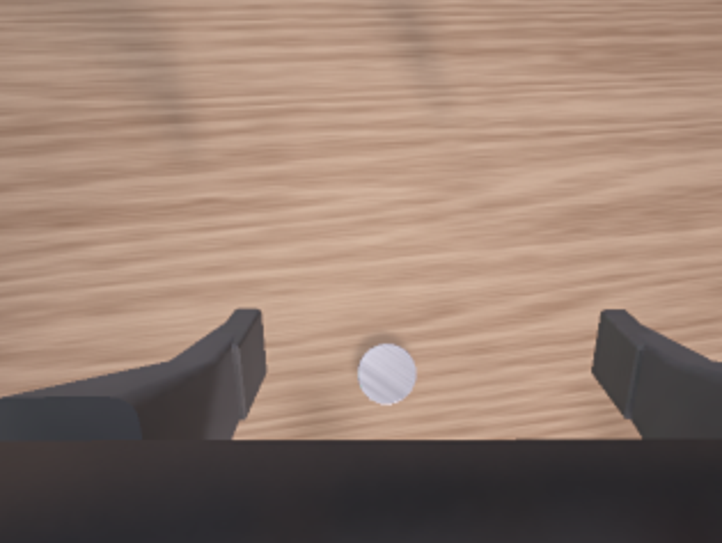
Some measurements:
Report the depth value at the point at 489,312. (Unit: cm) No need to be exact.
16 cm, roughly.
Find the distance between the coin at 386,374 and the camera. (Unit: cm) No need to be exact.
15 cm or so.
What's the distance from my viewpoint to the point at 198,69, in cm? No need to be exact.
The point at 198,69 sits about 17 cm away.
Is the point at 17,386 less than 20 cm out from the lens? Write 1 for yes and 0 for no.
1
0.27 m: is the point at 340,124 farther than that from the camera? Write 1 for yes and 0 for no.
0
